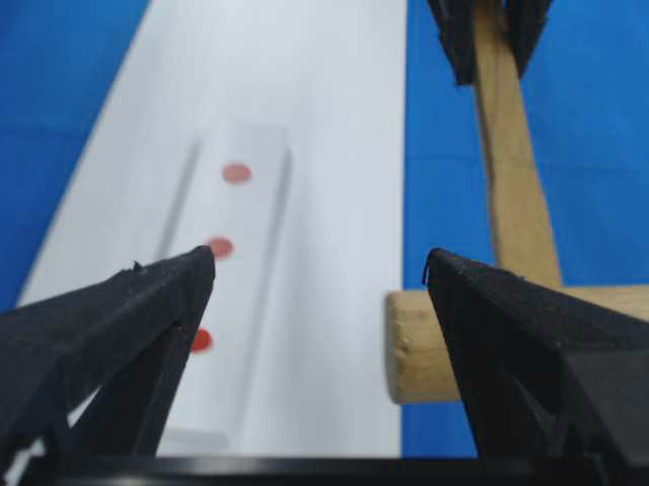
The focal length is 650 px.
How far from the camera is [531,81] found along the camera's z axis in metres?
0.505

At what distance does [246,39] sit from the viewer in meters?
0.525

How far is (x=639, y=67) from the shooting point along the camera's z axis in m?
0.519

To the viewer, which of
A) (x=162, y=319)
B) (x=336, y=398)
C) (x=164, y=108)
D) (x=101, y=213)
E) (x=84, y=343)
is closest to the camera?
(x=84, y=343)

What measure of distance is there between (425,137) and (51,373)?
40.2 cm

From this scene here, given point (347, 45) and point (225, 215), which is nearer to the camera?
point (225, 215)

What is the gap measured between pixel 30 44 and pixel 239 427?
375 millimetres

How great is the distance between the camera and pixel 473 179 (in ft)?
1.440

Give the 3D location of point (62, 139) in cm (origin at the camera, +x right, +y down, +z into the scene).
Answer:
(-17.8, -7.2, 45.6)

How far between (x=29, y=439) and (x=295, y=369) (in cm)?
26.2

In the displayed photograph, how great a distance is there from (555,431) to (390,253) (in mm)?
303

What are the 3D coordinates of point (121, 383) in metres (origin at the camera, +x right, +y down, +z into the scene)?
(-0.040, 0.030, 0.133)

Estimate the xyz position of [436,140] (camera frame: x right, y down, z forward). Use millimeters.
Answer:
(88, -72, 462)

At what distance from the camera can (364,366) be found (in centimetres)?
34.8

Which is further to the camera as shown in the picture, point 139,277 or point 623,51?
point 623,51

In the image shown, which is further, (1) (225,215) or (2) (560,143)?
(2) (560,143)

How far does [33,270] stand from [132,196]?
0.076 meters

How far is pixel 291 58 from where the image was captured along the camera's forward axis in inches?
20.15

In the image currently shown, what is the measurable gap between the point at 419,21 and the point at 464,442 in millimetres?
366

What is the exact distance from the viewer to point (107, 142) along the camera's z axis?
45.0 centimetres

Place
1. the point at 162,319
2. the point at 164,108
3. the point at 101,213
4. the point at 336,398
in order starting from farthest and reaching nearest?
the point at 164,108 > the point at 101,213 > the point at 336,398 > the point at 162,319

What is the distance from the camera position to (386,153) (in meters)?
0.448

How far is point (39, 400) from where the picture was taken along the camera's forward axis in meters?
0.090
